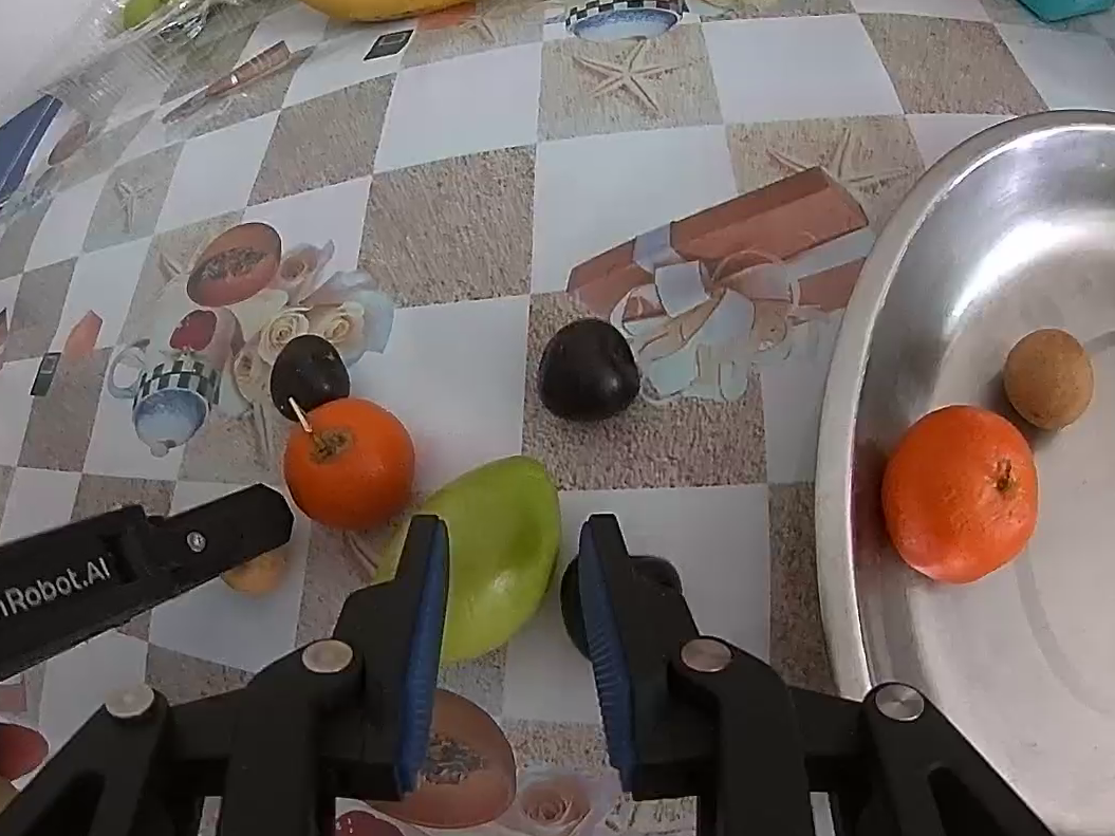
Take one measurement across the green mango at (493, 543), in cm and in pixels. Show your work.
Actual size: about 4.0 cm
Endpoints: (481, 467), (509, 638)
Apparent size = sqrt((509 - 481)^2 + (638 - 467)^2) = 173 px
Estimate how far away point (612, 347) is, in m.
0.163
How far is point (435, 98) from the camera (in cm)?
25.0
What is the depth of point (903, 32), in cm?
19.6
